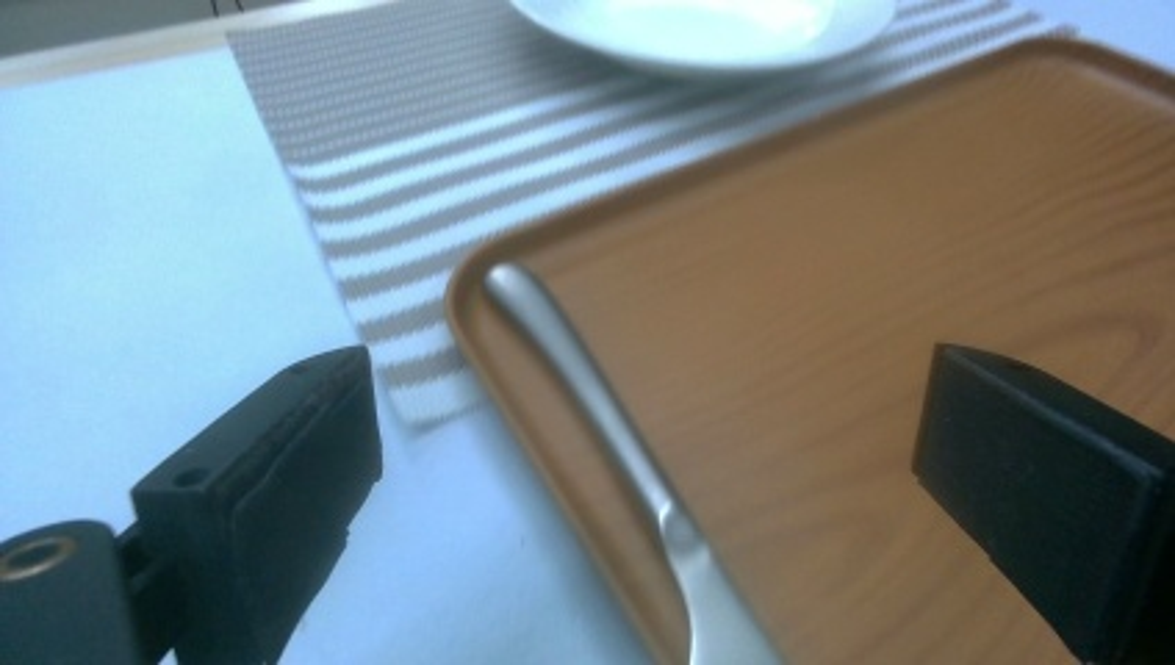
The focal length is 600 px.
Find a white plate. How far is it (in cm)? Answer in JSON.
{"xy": [683, 37], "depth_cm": 33.5}
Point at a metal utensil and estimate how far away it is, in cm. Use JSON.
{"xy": [727, 638], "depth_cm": 14.3}
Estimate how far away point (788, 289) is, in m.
0.217
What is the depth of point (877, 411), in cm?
18.5
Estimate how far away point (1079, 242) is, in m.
0.239
